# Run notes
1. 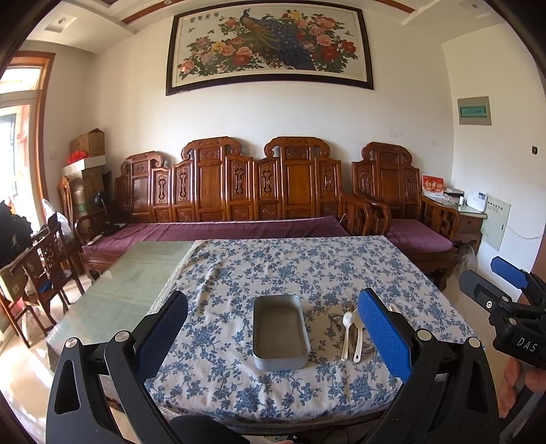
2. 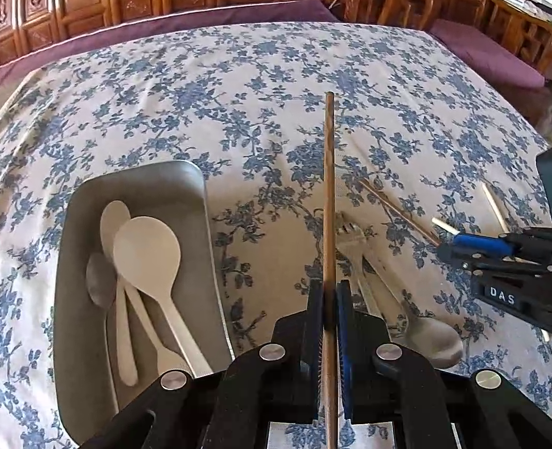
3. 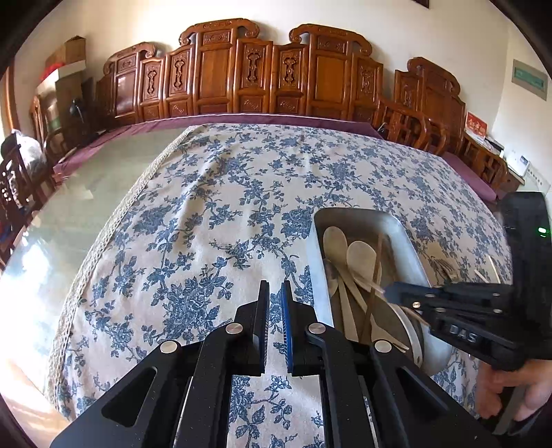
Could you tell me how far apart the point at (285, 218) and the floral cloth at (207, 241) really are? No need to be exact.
It comes to 5in.
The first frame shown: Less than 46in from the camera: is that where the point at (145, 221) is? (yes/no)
No
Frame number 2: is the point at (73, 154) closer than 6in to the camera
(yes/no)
No
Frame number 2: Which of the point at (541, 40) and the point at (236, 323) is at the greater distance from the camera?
That's the point at (541, 40).
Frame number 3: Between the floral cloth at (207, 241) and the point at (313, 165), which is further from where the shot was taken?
My answer is the point at (313, 165).
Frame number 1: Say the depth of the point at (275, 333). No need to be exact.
The depth is 19in.
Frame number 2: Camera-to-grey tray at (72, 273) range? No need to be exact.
About 8in.
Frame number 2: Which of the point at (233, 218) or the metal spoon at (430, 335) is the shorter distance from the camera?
The metal spoon at (430, 335) sits closer.
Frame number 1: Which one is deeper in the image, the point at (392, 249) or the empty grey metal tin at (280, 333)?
the point at (392, 249)
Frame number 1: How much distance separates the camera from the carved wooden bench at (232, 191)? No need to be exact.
64in, roughly.
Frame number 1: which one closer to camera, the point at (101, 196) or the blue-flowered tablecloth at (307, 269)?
That's the blue-flowered tablecloth at (307, 269).
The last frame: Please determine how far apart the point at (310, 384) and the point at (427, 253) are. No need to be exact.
Just about 11in.
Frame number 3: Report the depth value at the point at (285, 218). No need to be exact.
Close to 12in.
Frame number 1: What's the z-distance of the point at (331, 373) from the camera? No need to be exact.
The depth is 15in.
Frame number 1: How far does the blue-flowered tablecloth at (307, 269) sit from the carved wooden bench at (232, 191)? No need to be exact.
My estimate is 42in.
